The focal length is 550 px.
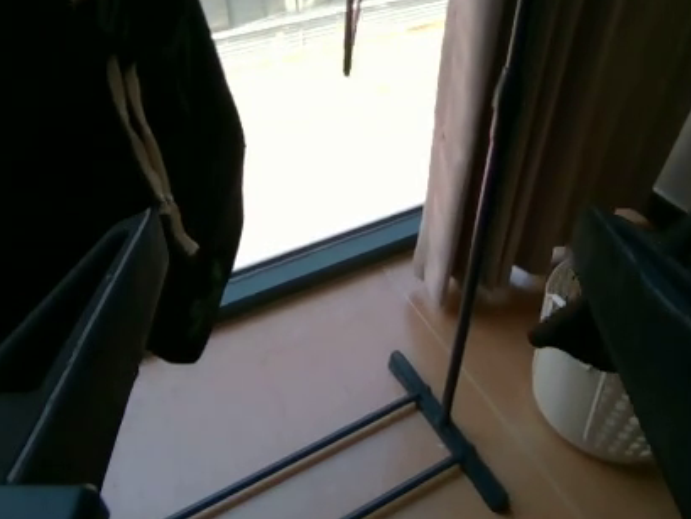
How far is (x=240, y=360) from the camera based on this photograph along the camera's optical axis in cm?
133.7

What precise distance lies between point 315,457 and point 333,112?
0.785 m

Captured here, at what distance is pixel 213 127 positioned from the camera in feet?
1.985

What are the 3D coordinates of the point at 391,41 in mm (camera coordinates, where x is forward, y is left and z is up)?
(1261, -103, 503)

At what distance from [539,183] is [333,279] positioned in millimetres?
582

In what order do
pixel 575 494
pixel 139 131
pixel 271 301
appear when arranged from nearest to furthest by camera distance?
1. pixel 139 131
2. pixel 575 494
3. pixel 271 301

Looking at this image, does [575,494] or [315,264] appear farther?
[315,264]

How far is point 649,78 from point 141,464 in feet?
4.676

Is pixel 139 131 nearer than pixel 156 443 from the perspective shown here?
Yes

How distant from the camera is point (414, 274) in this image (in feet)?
4.811

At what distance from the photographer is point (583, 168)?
134.5 centimetres

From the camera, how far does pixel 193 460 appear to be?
1166mm

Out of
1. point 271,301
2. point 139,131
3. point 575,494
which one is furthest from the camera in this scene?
point 271,301

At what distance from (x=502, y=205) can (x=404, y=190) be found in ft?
1.190

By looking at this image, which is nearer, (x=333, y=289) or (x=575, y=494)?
(x=575, y=494)

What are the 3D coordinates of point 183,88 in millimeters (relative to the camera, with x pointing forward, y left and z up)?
(555, 166, 175)

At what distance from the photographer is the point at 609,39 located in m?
1.079

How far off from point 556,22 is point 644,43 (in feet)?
0.969

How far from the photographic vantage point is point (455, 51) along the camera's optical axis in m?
1.025

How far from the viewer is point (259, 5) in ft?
3.554

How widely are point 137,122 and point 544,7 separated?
807mm

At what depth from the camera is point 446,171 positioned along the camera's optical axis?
3.908ft

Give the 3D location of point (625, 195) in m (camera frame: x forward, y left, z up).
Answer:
(1.576, -0.795, 0.183)
